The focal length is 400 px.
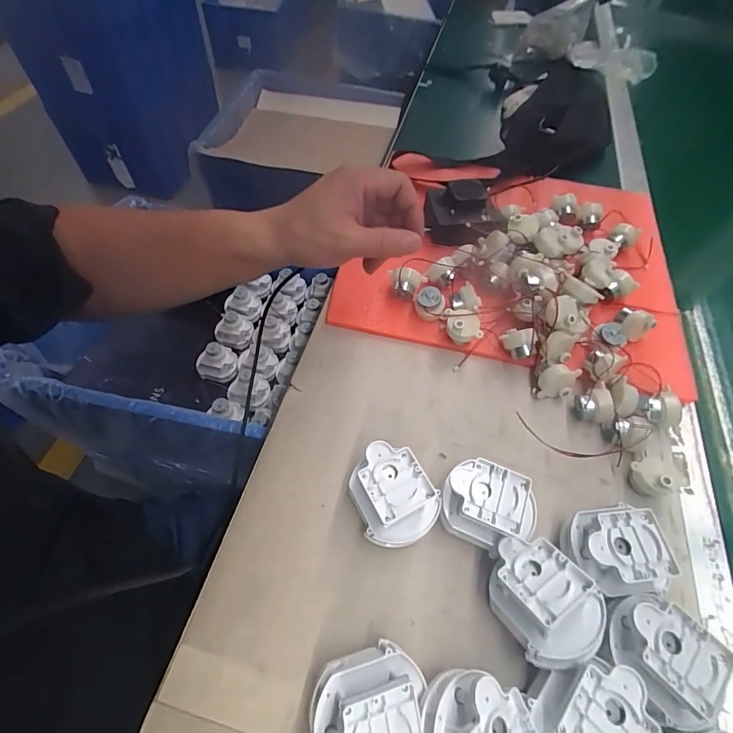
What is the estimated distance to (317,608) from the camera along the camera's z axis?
0.947 feet

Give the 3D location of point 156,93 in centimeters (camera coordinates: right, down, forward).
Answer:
(-68.6, -89.3, 131.0)

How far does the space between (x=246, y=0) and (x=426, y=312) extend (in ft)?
8.542

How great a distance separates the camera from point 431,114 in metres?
0.823

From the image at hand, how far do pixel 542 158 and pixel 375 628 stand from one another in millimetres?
606

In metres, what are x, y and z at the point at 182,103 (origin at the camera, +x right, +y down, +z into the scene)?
(-0.631, -0.904, 1.376)

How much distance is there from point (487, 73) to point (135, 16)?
110.3 centimetres

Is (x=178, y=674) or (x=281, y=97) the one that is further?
(x=281, y=97)

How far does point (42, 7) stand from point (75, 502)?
1451mm

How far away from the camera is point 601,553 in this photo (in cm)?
27.4

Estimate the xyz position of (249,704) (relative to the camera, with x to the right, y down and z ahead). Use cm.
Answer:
(-7.5, 21.7, 26.0)

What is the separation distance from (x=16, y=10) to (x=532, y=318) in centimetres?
161.7

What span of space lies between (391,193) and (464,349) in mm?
171

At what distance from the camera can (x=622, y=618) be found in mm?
273

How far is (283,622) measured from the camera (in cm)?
28.5

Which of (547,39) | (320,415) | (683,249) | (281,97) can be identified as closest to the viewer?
(320,415)

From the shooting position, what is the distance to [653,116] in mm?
1094

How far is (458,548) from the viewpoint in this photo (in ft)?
1.022

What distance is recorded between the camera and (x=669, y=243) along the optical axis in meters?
1.217

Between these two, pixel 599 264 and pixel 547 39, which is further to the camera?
pixel 547 39

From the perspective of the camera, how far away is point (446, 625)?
286 mm

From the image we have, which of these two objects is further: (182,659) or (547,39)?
(547,39)

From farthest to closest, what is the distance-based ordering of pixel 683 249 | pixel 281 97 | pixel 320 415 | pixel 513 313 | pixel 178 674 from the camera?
pixel 683 249 → pixel 281 97 → pixel 513 313 → pixel 320 415 → pixel 178 674
